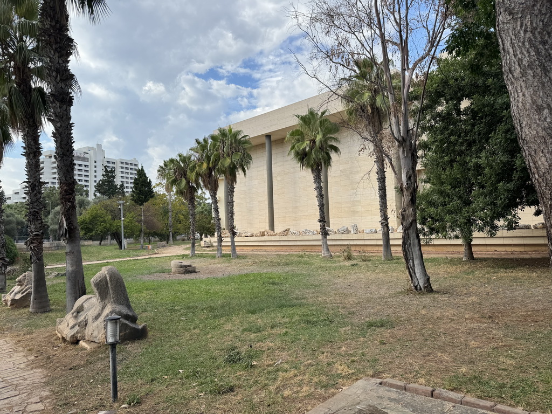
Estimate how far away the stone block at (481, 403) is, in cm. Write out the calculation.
Endpoints: (462, 400), (494, 407)
Physical size ≈ 30.8 cm
Apparent size = √((494 - 462)² + (407 - 400)²) = 33 px
Focal length ≈ 380 px
Depth = focal length × physical size / apparent size = 380 × 30.8 / 33 = 354.7 cm
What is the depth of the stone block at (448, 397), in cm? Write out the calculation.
Endpoints: (433, 392), (462, 400)
Physical size ≈ 29.9 cm
Apparent size = √((462 - 433)² + (400 - 392)²) = 30 px
Depth = focal length × physical size / apparent size = 380 × 29.9 / 30 = 378.7 cm
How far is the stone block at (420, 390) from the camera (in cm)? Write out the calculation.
Endpoints: (405, 386), (432, 392)
Physical size ≈ 29.4 cm
Apparent size = √((432 - 405)² + (392 - 386)²) = 28 px
Depth = focal length × physical size / apparent size = 380 × 29.4 / 28 = 399.0 cm
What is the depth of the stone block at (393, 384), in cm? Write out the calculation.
Endpoints: (381, 381), (405, 386)
Physical size ≈ 27.0 cm
Apparent size = √((405 - 381)² + (386 - 381)²) = 25 px
Depth = focal length × physical size / apparent size = 380 × 27.0 / 25 = 410.4 cm
